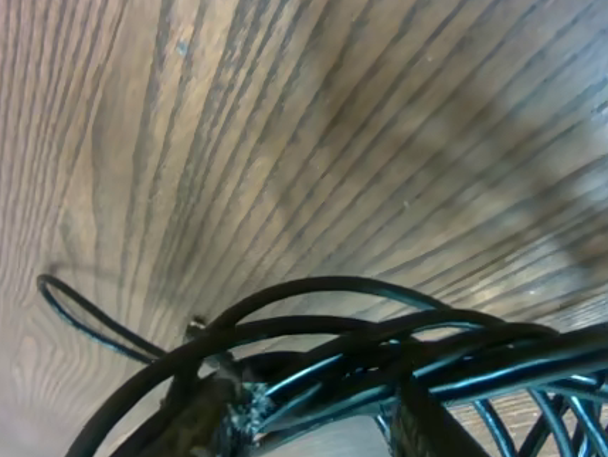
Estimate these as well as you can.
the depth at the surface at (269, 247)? 194 mm from the camera.
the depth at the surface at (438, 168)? 141 mm from the camera.
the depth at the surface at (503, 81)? 117 mm from the camera.
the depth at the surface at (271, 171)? 167 mm from the camera.
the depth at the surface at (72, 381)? 412 mm from the camera.
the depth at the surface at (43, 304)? 321 mm from the camera.
